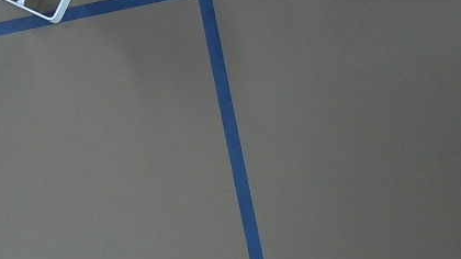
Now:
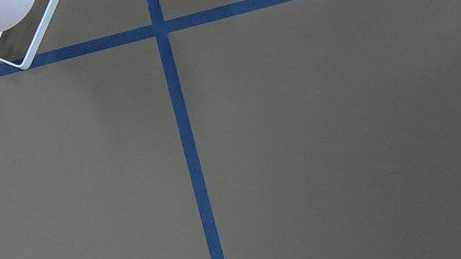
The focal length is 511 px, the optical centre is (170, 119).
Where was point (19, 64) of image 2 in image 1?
[50, 16]
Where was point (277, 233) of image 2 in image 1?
[316, 210]
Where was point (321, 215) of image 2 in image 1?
[364, 194]
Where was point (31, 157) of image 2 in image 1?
[58, 117]
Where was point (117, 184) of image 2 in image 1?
[149, 151]
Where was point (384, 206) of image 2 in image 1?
[432, 188]
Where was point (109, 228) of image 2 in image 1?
[138, 196]
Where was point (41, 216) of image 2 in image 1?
[66, 180]
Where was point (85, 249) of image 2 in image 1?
[111, 217]
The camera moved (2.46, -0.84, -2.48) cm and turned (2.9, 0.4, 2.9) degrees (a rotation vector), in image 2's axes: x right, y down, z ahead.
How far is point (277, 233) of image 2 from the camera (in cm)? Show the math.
Same point in image 1: (316, 210)
Lens distortion: small
With the camera's turn undone = (316, 210) rotated by (-2.9, -0.4, -2.9) degrees = (319, 229)
Disparity in x = 319 - 277 = 42 px
Pixels from centre = 319 - 170 = 149 px
Depth = (focal length * move right - pixels from centre * move ahead) / disparity = (511 * 2.46 - 149 * (-2.48)) / 42 = (1257.06 - (-369.52)) / 42 = 1626.58 / 42 = 38.7 cm
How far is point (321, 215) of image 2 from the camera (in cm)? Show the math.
Same point in image 1: (364, 194)
Lens distortion: small
With the camera's turn undone = (364, 194) rotated by (-2.9, -0.4, -2.9) degrees = (366, 210)
Disparity in x = 366 - 321 = 45 px
Pixels from centre = 366 - 170 = 196 px
Depth = (focal length * move right - pixels from centre * move ahead) / disparity = (511 * 2.46 - 196 * (-2.48)) / 45 = (1257.06 - (-486.08)) / 45 = 1743.14 / 45 = 38.7 cm
